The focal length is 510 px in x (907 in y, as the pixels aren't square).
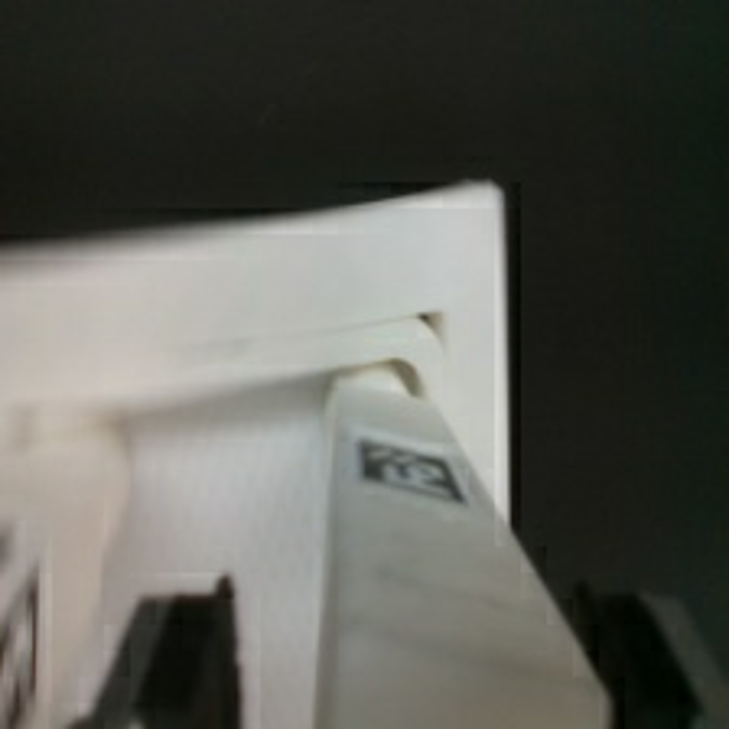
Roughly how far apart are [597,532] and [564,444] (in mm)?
27

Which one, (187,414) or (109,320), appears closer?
(109,320)

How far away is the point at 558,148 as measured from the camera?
0.650 ft

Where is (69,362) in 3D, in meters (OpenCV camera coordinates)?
(-0.090, 0.001, 0.154)

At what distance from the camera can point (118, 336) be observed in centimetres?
15.5

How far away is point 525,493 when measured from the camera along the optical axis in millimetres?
211

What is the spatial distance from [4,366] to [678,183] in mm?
241

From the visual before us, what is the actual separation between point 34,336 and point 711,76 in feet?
0.81

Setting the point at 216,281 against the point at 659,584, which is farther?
the point at 659,584

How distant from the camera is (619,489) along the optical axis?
216mm

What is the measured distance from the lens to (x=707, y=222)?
8.26 inches

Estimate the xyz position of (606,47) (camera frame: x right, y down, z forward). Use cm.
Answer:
(9.0, -6.7, 19.7)

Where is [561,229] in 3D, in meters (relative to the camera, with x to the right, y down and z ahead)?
(0.075, -0.029, 0.202)

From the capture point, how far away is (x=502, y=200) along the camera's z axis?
0.647ft

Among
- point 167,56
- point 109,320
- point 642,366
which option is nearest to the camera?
point 109,320

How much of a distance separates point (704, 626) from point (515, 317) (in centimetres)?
12.3

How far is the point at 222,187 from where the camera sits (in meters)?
0.18

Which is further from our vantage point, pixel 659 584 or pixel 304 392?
pixel 659 584

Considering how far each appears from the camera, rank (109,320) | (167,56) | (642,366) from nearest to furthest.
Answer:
1. (109,320)
2. (167,56)
3. (642,366)

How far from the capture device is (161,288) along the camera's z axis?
0.509ft

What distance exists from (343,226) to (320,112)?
3.7cm

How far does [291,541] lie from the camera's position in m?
0.20

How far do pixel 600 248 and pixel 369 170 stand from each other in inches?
3.70
